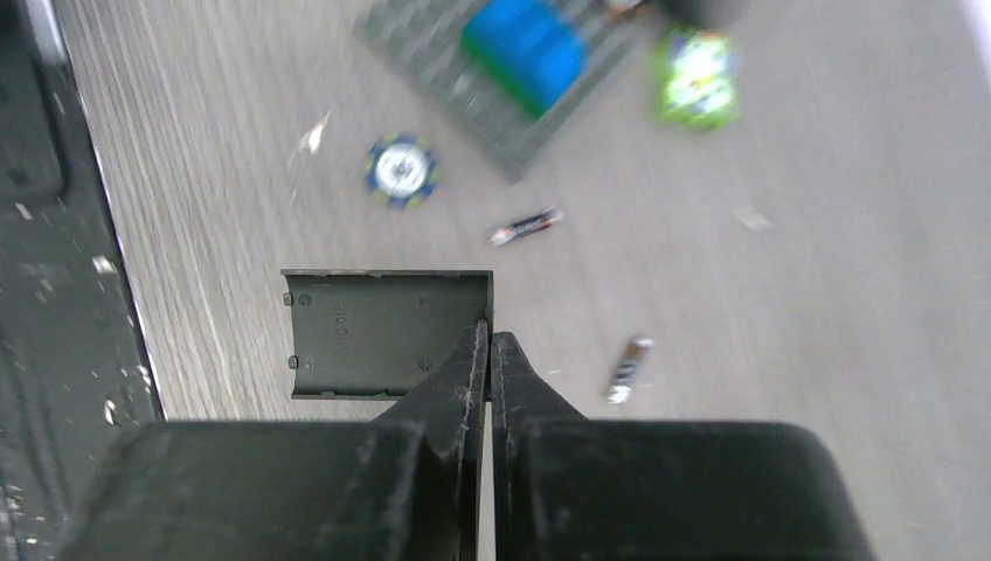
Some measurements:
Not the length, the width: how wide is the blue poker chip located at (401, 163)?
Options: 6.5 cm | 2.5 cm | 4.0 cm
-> 4.0 cm
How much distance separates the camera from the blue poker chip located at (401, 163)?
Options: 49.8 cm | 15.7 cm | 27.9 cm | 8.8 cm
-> 27.9 cm
